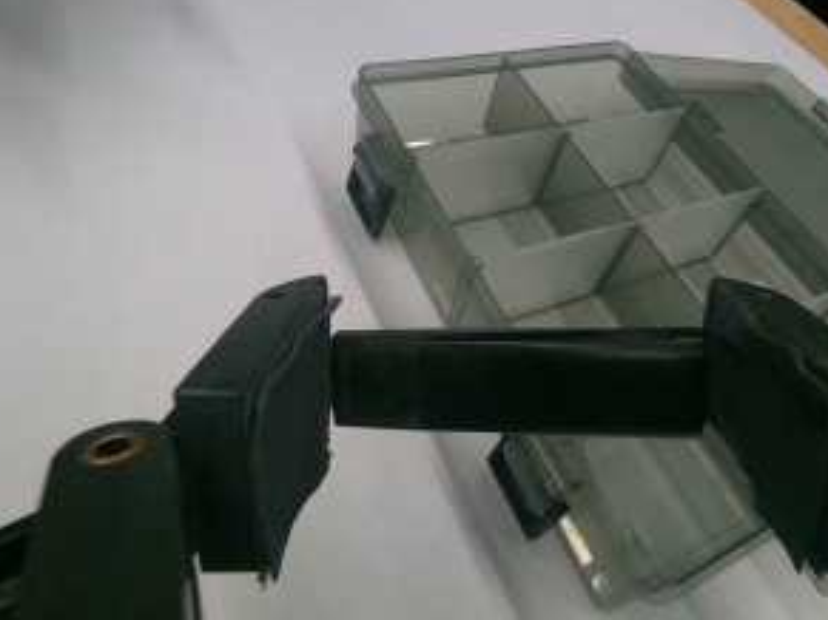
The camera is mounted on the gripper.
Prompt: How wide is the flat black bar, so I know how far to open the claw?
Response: 1.4 cm

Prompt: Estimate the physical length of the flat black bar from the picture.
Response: 5.2 cm

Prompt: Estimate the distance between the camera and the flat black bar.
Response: 8.7 cm

